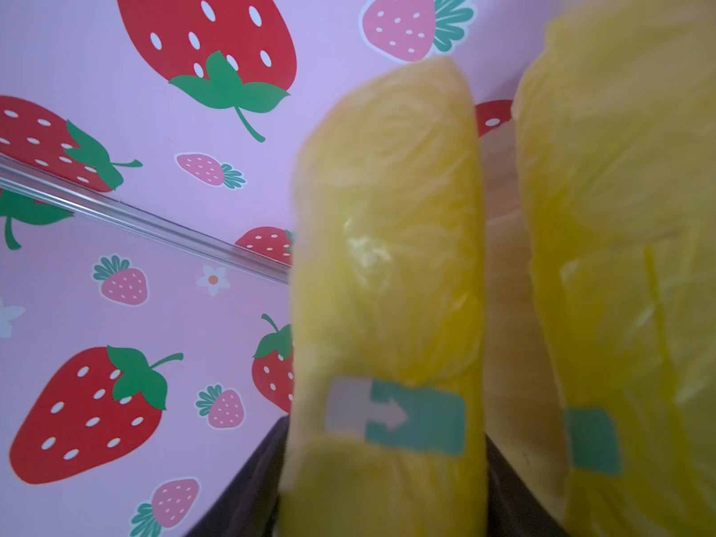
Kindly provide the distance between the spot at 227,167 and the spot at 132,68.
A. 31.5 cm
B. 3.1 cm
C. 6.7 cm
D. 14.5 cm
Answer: D. 14.5 cm
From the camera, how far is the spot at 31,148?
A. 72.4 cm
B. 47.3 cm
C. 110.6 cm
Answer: B. 47.3 cm
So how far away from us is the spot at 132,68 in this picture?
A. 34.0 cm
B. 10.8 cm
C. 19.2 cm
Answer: A. 34.0 cm
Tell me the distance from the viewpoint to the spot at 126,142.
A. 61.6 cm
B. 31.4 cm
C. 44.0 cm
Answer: C. 44.0 cm
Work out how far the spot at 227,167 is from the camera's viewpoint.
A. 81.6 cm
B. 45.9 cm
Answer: B. 45.9 cm
